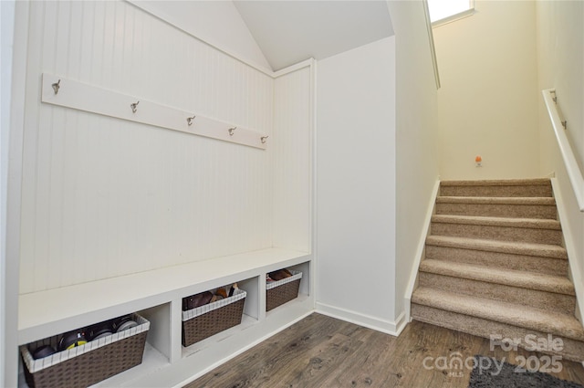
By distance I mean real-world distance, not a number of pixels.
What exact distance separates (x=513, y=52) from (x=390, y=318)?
3712 millimetres

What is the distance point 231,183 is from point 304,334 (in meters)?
1.22

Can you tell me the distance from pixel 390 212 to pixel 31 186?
2022 mm

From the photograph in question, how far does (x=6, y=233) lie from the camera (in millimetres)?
883

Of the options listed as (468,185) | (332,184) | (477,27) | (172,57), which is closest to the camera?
(172,57)

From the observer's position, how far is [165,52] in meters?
1.84

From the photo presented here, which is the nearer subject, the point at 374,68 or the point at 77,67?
the point at 77,67

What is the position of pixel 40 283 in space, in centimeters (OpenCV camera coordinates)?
(-121, 43, 137)

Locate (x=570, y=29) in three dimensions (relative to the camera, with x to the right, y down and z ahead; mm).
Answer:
(1942, -1144, 1983)

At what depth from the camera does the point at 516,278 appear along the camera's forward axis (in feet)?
6.48

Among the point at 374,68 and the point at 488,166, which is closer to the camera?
the point at 374,68

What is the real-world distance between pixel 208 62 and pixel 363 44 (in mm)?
1163

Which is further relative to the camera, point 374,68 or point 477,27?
point 477,27

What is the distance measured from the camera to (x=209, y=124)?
6.75ft

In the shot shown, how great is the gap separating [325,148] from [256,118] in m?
0.66

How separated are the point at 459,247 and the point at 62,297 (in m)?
2.70

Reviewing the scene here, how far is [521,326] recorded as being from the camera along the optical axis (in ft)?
5.78

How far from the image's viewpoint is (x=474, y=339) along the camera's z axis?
185 cm

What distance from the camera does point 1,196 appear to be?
880mm

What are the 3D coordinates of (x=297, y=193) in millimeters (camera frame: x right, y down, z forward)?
(43, -8, 2436)

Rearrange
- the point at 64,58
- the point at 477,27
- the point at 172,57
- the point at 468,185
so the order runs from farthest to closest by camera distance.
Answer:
1. the point at 477,27
2. the point at 468,185
3. the point at 172,57
4. the point at 64,58

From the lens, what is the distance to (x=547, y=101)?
2.35 m

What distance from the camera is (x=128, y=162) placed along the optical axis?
166cm
